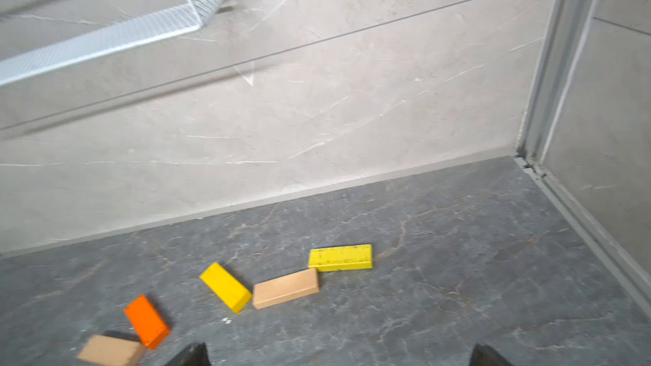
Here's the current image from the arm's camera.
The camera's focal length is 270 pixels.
Tell me if the tan block at (286, 289) is further right than the fingers. (Y/N)
N

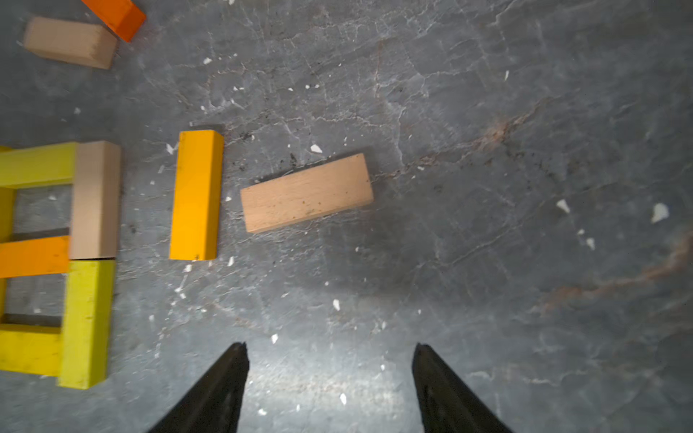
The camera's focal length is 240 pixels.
Tell me if the tan block at (307, 193) is further right than the fingers. (Y/N)
N

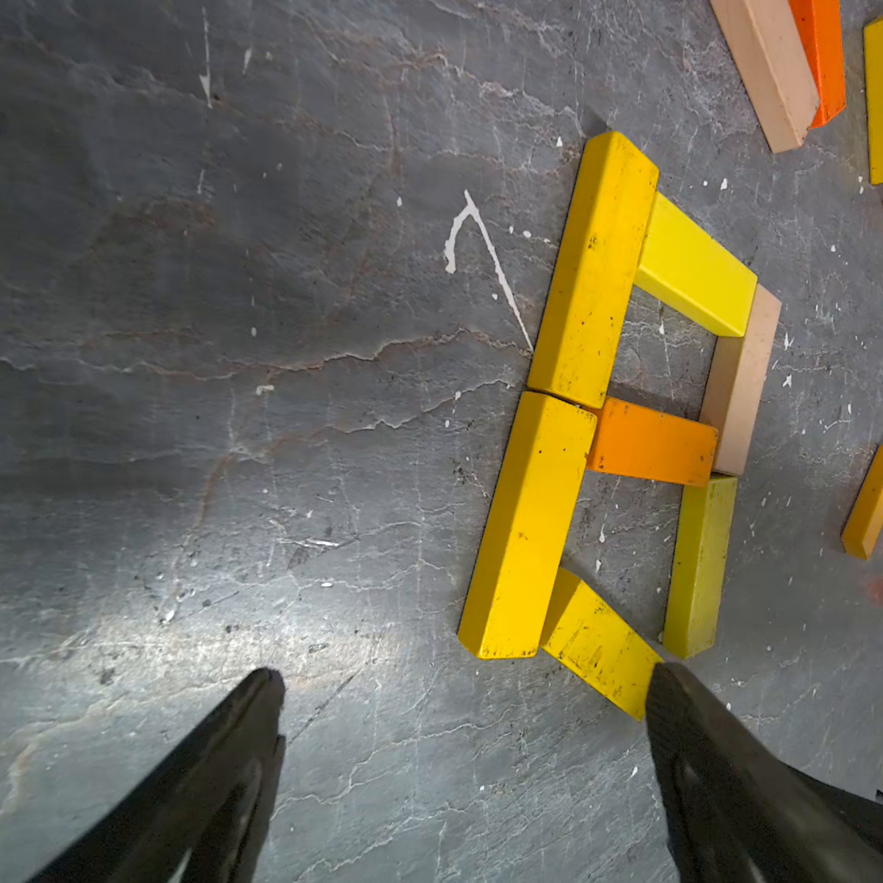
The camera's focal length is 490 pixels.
Tell me if the orange bar at (650, 451) is further right than the fingers. (Y/N)
Y

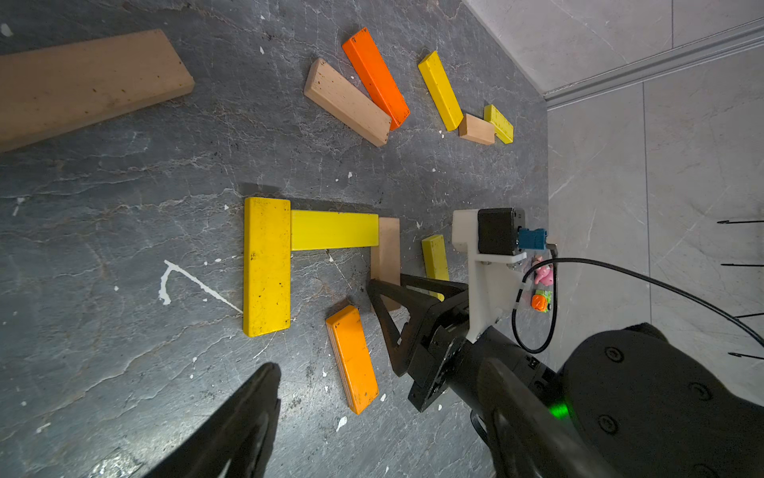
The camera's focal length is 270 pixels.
Tell me if the orange block at (353, 357) is further right than the fingers. (Y/N)
N

